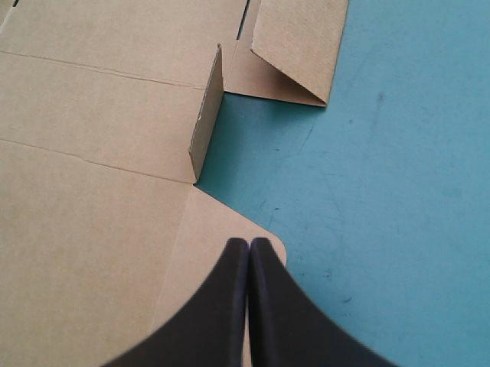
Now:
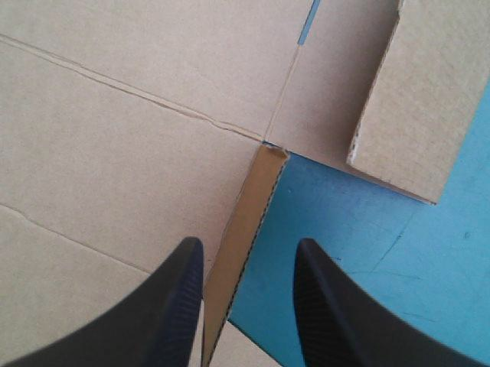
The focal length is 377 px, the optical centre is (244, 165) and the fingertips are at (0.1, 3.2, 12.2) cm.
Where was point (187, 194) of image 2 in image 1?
[181, 128]
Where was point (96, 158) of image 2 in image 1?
[124, 118]
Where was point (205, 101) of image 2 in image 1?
[188, 76]
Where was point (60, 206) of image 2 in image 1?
[104, 148]
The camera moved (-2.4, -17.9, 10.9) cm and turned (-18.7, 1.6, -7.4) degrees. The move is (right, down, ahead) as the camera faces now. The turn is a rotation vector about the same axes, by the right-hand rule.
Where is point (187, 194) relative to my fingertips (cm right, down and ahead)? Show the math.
Match in image 1: (181, 128)
Lens distortion: small
Corrected for the turn = (181, 128) rotated by (18.7, -1.6, 7.4) degrees = (178, -15)
Disparity in y = -15 - 194 = -209 px
Pixels from centre = -15 - 165 = -180 px
Depth = (focal length * move down - pixels from centre * move ahead) / disparity = (377 * (-17.9) - (-180) * 10.9) / (-209) = (-6748.3 - (-1962)) / (-209) = -4786.3 / (-209) = 22.9 cm
Right of the camera = (x - centre x) * depth / focal length = (187 - 244) * 22.9 / 377 = -3.5 cm
Down from the camera = (y - centre y) * depth / focal length = (194 - 165) * 22.9 / 377 = 1.8 cm
Offset = (right, down, depth) - fingertips = (-3.5, 1.8, 22.9) - (0.1, 3.2, 12.2) = (-3.6, -1.4, 10.7) cm
Between the fingers? no
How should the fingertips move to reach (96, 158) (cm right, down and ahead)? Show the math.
Match in image 1: (124, 118)
Lens distortion: small
Corrected for the turn = (124, 118) rotated by (18.7, -1.6, 7.4) degrees = (115, -37)
Disparity in y = -37 - 158 = -195 px
Pixels from centre = -37 - 165 = -202 px
Depth = (focal length * move down - pixels from centre * move ahead) / disparity = (377 * (-17.9) - (-202) * 10.9) / (-195) = (-6748.3 - (-2201.8)) / (-195) = -4546.5 / (-195) = 23.3 cm
Right of the camera ~ -9.0 cm
Down from the camera ~ -0.4 cm
Offset = (right, down, depth) - fingertips = (-9.0, -0.4, 23.3) - (0.1, 3.2, 12.2) = (-9.1, -3.6, 11.1) cm
Between the fingers? no
